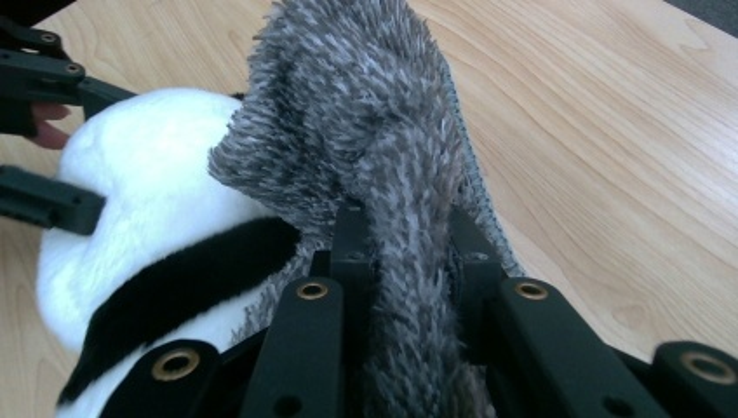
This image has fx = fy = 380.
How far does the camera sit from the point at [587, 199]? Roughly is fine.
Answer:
22 cm
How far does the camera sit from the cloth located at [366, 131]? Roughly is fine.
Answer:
9 cm
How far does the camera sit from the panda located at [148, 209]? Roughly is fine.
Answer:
15 cm
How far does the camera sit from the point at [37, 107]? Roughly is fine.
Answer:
19 cm
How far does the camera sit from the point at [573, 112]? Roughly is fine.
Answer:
24 cm
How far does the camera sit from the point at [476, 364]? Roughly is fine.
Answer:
8 cm
